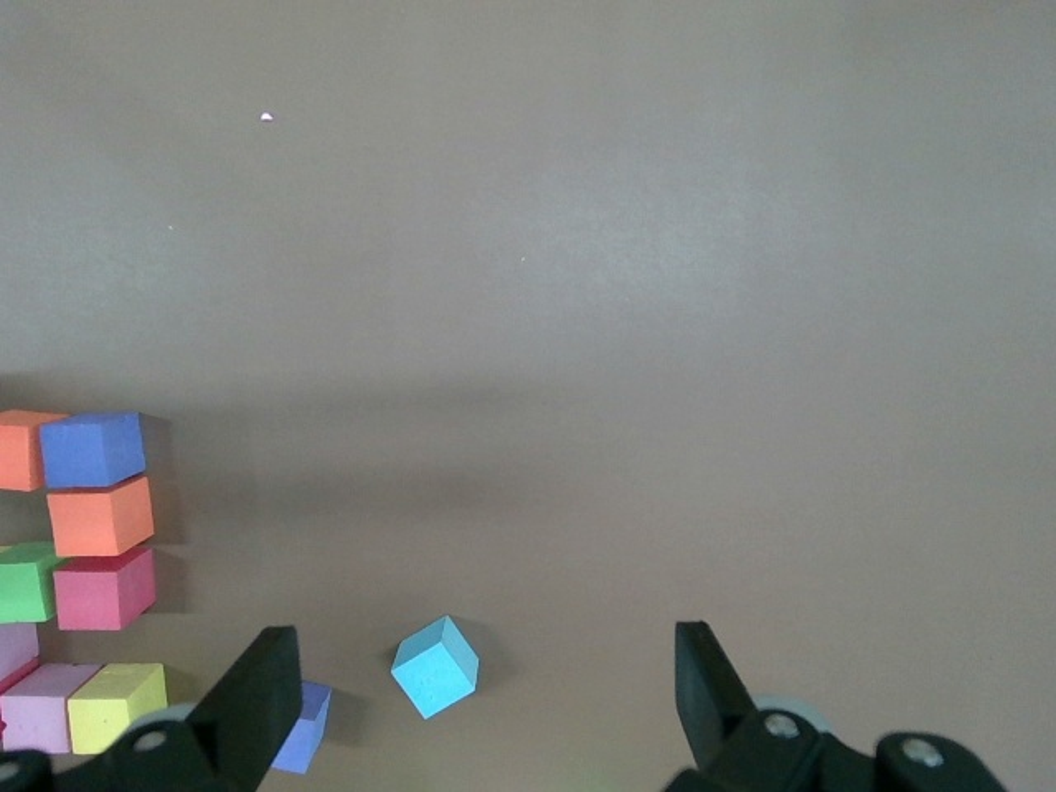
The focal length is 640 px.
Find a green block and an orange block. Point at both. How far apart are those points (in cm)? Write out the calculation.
Green block: pixel (27, 565), depth ~ 59.7 cm
Orange block: pixel (108, 520), depth ~ 58.8 cm
Difference in the image plane ~ 9.4 cm
Depth difference = 59.7 - 58.8 = 0.9 cm
Total distance = sqrt(difference in the image plane**2 + depth difference**2) = sqrt(9.4**2 + 0.9**2) = 9.4 cm
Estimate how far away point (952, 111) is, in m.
0.587
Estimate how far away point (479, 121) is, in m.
0.593
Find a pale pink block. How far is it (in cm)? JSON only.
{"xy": [35, 705], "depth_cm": 62.0}
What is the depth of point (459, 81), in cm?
58.8
